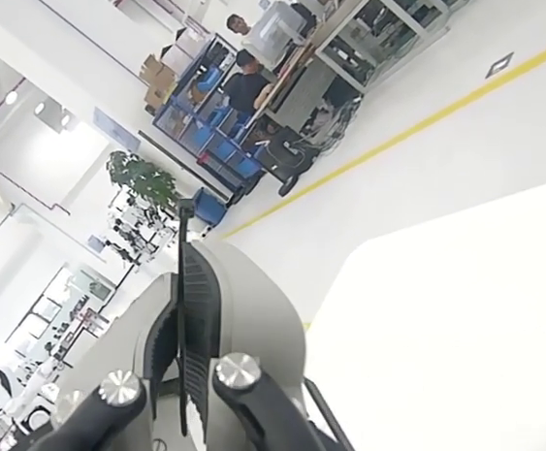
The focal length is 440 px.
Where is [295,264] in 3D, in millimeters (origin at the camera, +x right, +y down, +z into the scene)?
(114, 275, 2965)

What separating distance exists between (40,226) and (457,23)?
18.386 feet

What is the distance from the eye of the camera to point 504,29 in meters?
2.83

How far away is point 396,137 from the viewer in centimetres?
303.0

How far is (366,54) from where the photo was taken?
13.838 ft

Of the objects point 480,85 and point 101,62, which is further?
point 101,62

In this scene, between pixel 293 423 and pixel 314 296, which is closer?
pixel 293 423

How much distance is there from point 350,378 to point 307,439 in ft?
1.98

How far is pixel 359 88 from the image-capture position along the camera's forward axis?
13.570 feet

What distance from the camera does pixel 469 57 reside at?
294.0 centimetres

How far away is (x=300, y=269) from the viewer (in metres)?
2.86

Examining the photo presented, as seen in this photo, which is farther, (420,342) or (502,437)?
(420,342)

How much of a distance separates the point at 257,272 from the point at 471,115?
2585 mm

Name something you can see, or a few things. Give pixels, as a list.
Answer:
- zip tie [184, 306]

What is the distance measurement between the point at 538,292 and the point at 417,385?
159mm

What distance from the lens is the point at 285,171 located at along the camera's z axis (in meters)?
4.25

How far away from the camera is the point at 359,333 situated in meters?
0.70

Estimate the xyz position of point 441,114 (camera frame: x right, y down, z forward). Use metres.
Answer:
(0.882, -0.588, 2.721)
